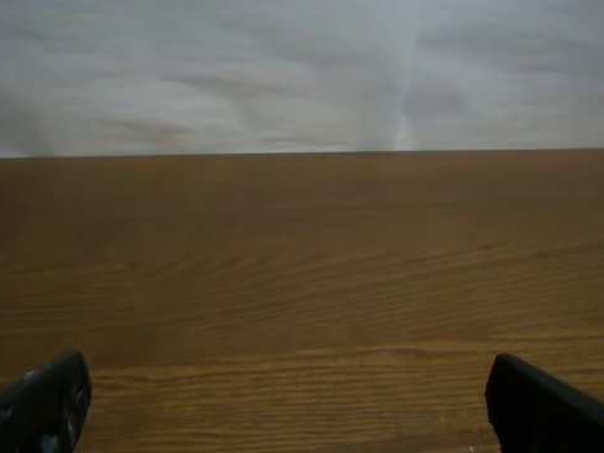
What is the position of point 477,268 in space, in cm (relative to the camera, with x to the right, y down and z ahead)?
(17.1, 4.1, 40.3)

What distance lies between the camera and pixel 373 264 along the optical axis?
40.1 centimetres

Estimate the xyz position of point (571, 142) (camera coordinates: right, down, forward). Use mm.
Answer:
(455, -141, 700)

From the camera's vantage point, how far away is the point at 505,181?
576 mm

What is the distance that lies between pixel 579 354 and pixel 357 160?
1.251ft

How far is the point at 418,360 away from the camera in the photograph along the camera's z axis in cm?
30.5

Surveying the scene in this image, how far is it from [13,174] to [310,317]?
0.457 meters

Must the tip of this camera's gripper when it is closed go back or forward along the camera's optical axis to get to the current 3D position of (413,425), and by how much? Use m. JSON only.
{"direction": "forward", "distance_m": 0.164}

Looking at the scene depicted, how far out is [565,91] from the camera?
64.9 centimetres

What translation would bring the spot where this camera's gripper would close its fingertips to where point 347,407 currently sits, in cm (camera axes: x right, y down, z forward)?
(3.4, 8.4, 17.4)

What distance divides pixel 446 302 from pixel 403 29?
395 mm

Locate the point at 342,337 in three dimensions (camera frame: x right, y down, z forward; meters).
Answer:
(0.032, 0.087, 0.321)

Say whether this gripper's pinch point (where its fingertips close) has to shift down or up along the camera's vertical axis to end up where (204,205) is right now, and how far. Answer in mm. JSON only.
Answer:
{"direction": "up", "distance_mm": 60}

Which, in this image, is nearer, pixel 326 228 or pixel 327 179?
pixel 326 228

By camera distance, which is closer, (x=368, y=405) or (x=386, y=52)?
(x=368, y=405)

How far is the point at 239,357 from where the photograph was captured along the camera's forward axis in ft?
0.978

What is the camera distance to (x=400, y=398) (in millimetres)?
277

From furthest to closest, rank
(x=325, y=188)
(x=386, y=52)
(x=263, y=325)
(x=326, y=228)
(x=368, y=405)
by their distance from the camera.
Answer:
(x=386, y=52) → (x=325, y=188) → (x=326, y=228) → (x=263, y=325) → (x=368, y=405)

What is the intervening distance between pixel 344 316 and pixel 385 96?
0.392 meters

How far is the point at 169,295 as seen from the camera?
0.350 meters

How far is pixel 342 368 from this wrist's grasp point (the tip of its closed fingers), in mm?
213

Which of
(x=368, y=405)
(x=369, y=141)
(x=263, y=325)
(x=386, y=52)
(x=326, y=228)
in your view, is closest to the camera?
(x=368, y=405)

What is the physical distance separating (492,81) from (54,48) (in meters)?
0.612

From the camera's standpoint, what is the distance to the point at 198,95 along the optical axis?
56.7 cm

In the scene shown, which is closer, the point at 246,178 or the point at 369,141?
the point at 246,178

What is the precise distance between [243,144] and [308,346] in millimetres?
385

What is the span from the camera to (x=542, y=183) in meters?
0.582
